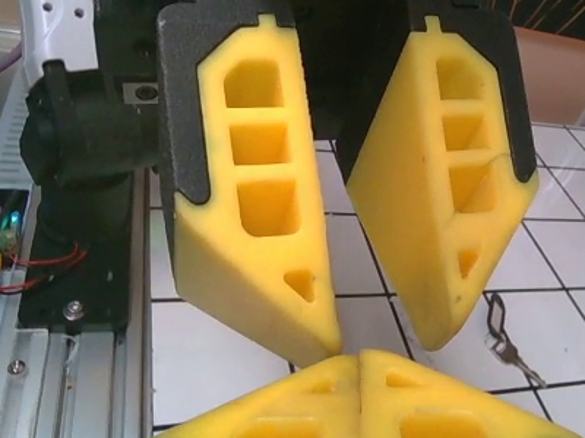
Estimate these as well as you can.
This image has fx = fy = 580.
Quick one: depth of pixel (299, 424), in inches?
about 2.9 in
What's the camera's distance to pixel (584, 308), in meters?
about 0.551 m
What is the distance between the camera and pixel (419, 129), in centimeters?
about 11.5 cm
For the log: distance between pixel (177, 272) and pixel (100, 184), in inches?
about 12.6 in
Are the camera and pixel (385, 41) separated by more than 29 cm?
no
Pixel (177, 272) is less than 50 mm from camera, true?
no
